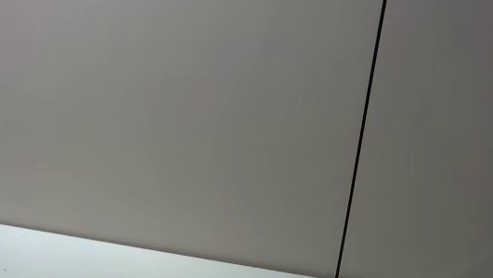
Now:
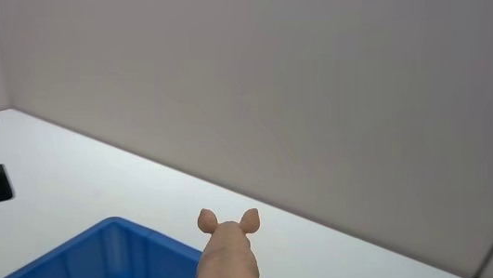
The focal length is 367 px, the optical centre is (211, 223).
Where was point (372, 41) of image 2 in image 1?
[220, 114]
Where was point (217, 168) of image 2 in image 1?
[118, 230]
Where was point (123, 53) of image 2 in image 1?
[15, 142]
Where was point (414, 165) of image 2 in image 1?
[271, 200]
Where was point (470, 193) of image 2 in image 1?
[313, 213]
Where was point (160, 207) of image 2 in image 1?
[69, 273]
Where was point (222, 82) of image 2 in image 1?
[110, 156]
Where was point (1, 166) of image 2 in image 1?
out of view
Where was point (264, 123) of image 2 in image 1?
[151, 185]
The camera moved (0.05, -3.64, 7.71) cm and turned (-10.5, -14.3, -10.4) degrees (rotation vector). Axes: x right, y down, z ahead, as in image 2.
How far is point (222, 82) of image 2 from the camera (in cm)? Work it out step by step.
Match in image 1: (110, 156)
Lens distortion: small
Without the rotation = (110, 156) rotated by (10.5, 14.3, 10.4) degrees = (221, 77)
Parallax in y = 77 - 82 = -5 px, too small to triangulate
Estimated depth ≈ 52.3 cm
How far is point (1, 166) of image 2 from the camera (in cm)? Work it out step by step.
Match in image 1: out of view, so can't triangulate
Estimated depth ≈ 18.7 cm
